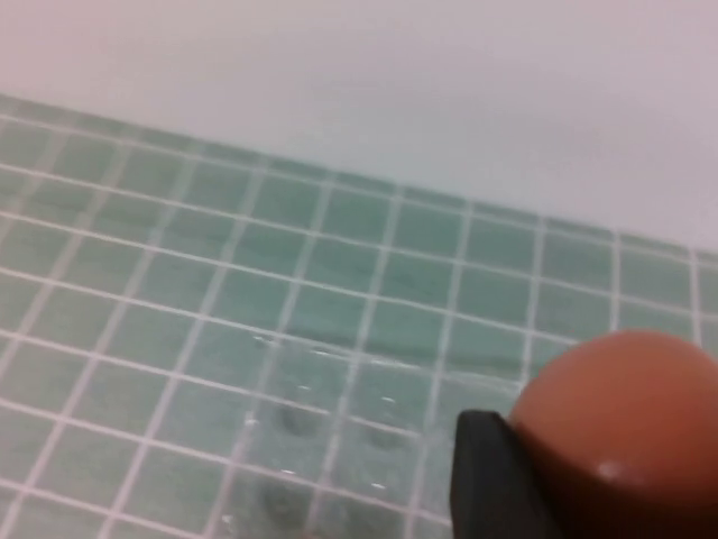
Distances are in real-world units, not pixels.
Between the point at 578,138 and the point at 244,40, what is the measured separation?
0.20m

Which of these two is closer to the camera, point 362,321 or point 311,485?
point 311,485

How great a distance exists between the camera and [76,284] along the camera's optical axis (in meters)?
0.41

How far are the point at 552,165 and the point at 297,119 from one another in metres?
0.16

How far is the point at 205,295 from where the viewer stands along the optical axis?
40.5 cm

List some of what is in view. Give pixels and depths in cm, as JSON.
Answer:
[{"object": "egg", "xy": [617, 427], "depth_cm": 10.2}]

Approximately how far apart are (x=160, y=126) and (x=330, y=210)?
0.447 feet

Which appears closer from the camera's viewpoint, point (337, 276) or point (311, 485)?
point (311, 485)

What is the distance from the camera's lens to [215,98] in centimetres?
43.7

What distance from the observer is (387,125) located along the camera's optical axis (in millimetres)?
418

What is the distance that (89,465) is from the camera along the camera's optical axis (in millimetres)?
346

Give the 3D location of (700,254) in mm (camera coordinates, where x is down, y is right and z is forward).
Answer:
(-19, 216, 431)

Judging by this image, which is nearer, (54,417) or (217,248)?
(54,417)

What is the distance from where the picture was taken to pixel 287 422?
1.188 ft

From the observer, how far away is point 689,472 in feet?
0.32

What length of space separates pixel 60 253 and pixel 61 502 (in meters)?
0.15

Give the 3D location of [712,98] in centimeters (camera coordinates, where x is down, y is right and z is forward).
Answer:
(-9.5, 18.1, 34.9)

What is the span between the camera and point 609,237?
0.43m
